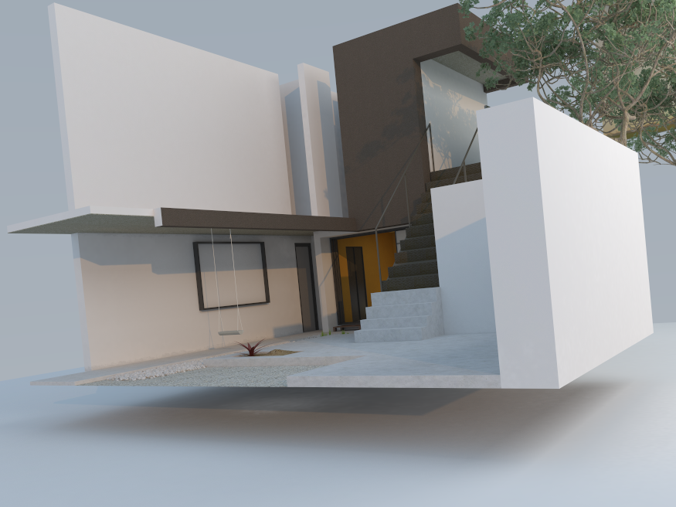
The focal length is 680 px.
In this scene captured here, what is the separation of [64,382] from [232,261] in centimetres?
490

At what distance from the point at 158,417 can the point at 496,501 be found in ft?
20.3

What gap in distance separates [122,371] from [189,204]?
12.8ft

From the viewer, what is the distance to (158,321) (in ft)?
38.8

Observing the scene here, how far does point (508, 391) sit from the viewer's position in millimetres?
9217

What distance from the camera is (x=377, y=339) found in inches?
403

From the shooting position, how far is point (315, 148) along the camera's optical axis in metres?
15.0

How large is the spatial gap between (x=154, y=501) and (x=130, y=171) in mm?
7400

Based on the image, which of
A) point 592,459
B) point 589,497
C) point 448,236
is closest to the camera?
point 589,497

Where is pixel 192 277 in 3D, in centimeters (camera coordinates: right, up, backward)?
(-270, -44, -1264)

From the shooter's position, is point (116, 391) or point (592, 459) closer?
point (592, 459)

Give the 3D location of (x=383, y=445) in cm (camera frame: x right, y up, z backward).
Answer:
(46, -193, -676)

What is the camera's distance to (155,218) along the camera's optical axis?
31.8 feet

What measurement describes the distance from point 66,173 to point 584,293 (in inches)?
319

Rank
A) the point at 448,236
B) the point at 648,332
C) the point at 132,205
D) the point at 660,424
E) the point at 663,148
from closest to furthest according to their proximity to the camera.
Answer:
the point at 660,424 < the point at 648,332 < the point at 448,236 < the point at 132,205 < the point at 663,148

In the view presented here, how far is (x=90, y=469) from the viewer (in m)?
6.86

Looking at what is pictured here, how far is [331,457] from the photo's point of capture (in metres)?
6.45

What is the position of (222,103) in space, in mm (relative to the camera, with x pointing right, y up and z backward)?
(-2325, 2986, -13860)

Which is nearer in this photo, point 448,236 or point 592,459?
point 592,459

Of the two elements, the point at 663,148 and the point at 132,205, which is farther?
the point at 663,148

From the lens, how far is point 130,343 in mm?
11277

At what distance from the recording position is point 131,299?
1142 cm

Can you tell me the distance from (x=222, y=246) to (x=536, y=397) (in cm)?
703
